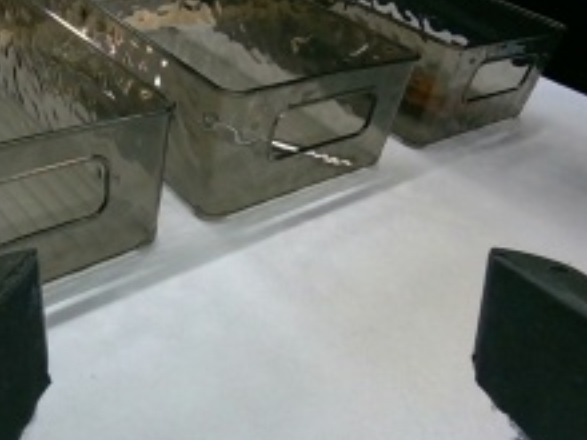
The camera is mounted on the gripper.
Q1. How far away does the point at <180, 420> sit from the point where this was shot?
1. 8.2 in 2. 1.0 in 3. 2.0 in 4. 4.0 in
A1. 1

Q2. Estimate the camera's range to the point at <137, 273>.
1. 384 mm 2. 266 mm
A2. 2

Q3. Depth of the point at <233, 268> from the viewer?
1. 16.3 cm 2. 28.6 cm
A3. 2

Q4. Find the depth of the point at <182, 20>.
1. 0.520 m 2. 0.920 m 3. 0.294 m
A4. 1

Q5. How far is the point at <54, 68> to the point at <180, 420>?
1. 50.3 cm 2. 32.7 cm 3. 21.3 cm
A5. 3

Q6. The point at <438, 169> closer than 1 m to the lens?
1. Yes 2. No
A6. 1

